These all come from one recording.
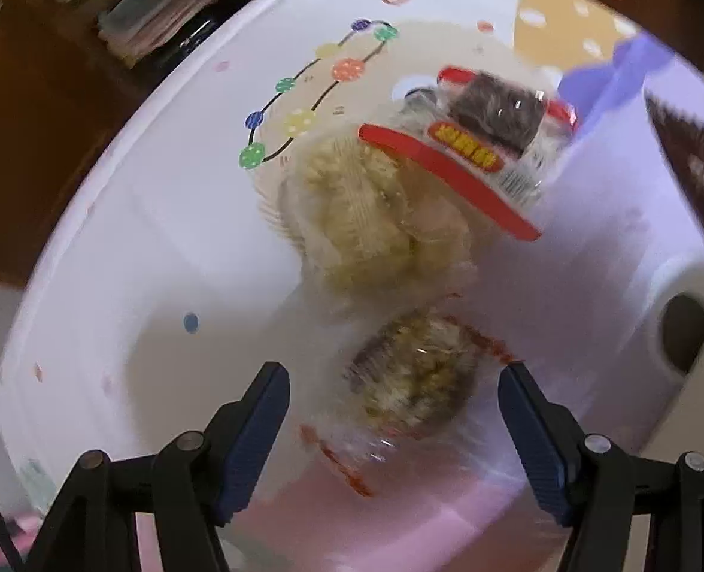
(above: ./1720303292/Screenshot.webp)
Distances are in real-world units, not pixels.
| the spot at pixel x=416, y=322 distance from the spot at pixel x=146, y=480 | 4.0 inches |
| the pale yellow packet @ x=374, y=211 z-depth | 5.2 inches |
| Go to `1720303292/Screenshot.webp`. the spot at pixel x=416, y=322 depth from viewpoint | 5.1 inches |
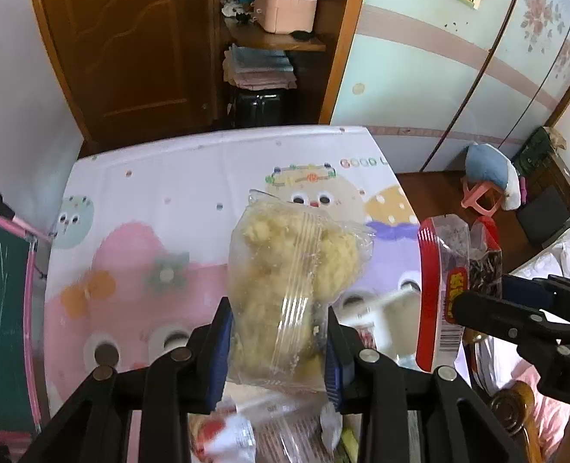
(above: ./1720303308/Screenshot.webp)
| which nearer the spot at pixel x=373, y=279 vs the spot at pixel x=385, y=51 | the spot at pixel x=373, y=279 |
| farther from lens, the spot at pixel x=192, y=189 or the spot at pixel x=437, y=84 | the spot at pixel x=437, y=84 |
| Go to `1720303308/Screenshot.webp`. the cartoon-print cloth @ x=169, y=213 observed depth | 15.5 inches |
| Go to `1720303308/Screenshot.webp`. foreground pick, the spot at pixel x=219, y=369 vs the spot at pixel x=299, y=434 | the spot at pixel x=219, y=369 |
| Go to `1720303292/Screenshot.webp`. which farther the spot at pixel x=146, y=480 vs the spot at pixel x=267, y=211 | the spot at pixel x=267, y=211 |
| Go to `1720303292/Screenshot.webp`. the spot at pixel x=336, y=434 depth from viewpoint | 6.1 inches |
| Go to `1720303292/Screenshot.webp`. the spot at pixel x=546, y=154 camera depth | 5.9 inches |
